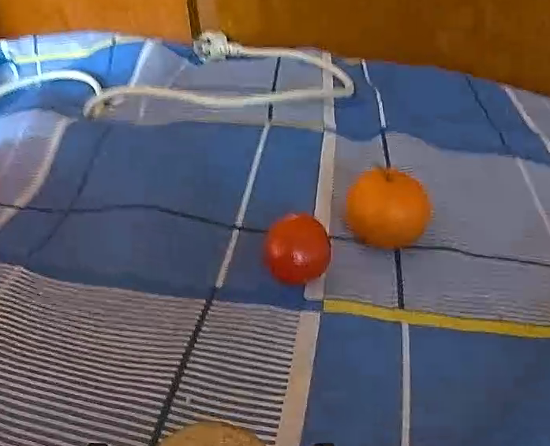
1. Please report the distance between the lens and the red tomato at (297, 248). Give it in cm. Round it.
I'd say 20 centimeters.
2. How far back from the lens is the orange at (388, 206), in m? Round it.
Roughly 0.21 meters from the viewpoint.
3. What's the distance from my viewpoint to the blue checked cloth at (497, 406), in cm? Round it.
It's 15 centimeters away.
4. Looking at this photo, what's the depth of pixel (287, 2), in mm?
Roughly 434 millimeters.
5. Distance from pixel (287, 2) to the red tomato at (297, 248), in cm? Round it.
I'd say 33 centimeters.
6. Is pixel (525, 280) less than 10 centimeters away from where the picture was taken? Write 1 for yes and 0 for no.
0
